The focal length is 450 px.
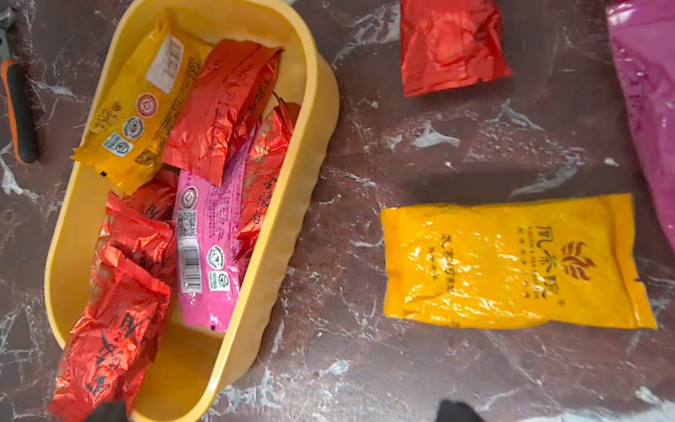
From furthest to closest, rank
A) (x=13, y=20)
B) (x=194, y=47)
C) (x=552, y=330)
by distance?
(x=13, y=20) > (x=194, y=47) > (x=552, y=330)

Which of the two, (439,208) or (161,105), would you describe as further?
(161,105)

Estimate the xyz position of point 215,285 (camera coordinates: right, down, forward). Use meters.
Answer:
(-0.078, 0.043, 0.277)

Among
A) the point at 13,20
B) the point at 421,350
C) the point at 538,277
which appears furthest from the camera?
the point at 13,20

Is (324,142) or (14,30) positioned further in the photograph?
(14,30)

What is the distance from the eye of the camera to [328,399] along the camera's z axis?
29.1cm

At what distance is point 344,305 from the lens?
11.34 inches

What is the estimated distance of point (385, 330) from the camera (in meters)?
0.279

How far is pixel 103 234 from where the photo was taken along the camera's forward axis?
0.278 meters

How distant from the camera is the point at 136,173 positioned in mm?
302

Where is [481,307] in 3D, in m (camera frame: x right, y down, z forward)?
(0.066, 0.041, 0.228)

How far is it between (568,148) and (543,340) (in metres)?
0.092

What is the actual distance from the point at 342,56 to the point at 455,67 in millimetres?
80

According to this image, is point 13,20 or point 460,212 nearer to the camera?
point 460,212

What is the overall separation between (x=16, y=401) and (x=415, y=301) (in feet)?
1.332

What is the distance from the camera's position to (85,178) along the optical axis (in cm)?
29.8

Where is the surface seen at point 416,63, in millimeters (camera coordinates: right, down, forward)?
(42, -77, 250)

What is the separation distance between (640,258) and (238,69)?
24.0 cm

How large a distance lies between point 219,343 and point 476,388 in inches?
6.56

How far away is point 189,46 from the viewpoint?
304 mm

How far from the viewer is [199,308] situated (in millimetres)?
290

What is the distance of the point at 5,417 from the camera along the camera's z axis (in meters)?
0.413

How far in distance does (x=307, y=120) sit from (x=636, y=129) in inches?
5.91
